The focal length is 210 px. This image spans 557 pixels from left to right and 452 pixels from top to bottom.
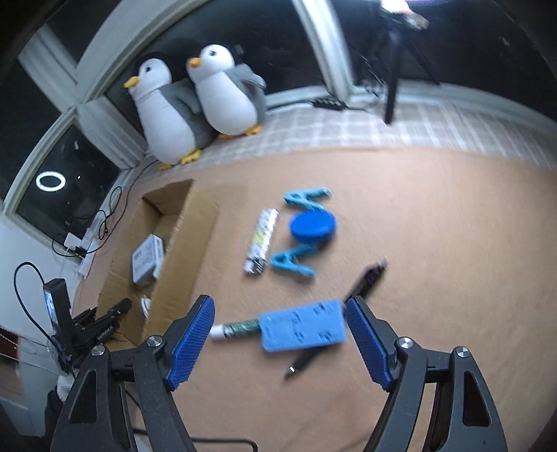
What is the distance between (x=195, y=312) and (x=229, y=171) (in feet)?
1.013

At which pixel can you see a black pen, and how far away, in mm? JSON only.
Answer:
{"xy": [366, 277], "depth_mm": 186}

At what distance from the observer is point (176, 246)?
0.229 meters

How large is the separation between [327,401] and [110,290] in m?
0.357

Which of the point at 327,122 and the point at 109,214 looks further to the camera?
the point at 109,214

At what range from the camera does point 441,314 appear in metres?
0.148

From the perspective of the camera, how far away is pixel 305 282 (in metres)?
0.215

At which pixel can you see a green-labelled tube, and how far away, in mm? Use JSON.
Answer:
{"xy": [237, 330], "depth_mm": 203}

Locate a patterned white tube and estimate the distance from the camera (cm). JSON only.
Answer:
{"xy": [262, 239], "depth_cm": 24.7}

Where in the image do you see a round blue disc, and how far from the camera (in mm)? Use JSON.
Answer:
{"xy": [313, 226], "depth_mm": 214}

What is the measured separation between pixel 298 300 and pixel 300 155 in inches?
8.33

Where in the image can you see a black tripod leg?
[392,69]

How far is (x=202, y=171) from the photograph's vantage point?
1.297 feet

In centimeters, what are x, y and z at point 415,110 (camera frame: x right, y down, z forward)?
(24.1, -23.3, 27.1)

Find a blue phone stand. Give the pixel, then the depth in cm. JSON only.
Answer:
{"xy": [303, 330], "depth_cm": 17.6}

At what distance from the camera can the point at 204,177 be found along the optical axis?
378 millimetres

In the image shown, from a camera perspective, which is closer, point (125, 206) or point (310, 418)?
point (310, 418)

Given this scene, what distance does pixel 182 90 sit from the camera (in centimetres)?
33.4

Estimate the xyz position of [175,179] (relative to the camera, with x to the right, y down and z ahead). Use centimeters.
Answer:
(-23.3, -13.9, 43.0)

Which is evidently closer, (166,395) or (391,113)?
(166,395)

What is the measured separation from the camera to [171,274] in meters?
0.221

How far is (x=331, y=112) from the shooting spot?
338 millimetres

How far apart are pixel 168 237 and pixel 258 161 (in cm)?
19.7
